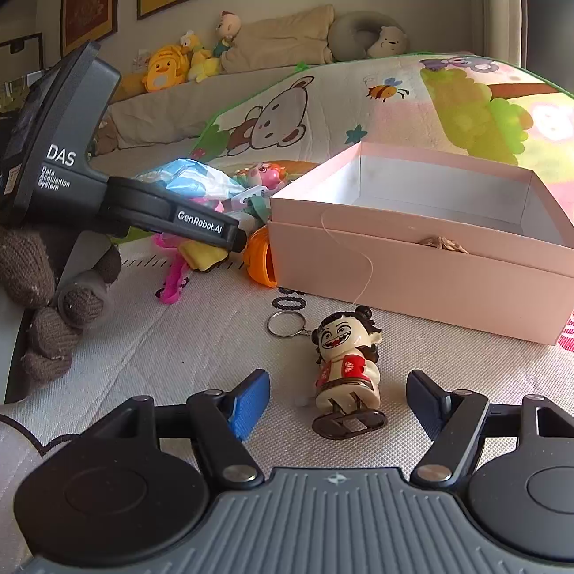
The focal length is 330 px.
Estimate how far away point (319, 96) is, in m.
0.607
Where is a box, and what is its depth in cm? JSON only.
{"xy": [348, 226], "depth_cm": 18.7}
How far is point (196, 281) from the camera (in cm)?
24.5
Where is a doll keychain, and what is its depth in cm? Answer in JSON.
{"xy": [345, 339], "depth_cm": 14.0}
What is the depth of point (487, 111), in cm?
42.5
